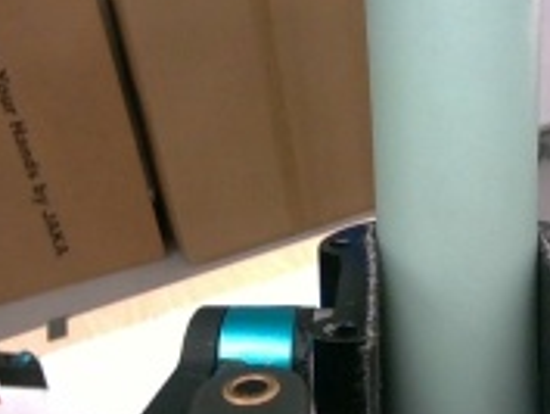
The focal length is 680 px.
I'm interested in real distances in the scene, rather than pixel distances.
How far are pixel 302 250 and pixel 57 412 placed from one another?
369 millimetres

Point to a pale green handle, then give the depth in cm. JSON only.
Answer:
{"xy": [455, 163], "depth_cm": 8.8}

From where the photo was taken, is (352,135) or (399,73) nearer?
(399,73)

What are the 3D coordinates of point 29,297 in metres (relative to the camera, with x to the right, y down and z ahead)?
(-0.775, 0.296, 2.307)

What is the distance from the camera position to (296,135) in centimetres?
230.0

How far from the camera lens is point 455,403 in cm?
9.1

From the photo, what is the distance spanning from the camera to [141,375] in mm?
694

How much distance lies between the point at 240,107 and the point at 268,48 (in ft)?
0.667

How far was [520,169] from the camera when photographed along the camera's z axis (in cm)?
9.0

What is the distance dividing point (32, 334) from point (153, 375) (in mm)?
226

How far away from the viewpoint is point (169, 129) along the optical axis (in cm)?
216.2

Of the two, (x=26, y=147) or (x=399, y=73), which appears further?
(x=26, y=147)

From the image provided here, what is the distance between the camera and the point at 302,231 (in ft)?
7.983

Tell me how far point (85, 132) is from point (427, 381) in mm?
2195

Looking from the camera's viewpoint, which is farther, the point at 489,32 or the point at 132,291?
the point at 132,291

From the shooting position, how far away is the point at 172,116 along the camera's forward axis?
215.3 cm

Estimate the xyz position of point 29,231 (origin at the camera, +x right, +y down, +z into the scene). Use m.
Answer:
(-0.746, 0.083, 2.237)

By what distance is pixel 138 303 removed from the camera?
85.9cm
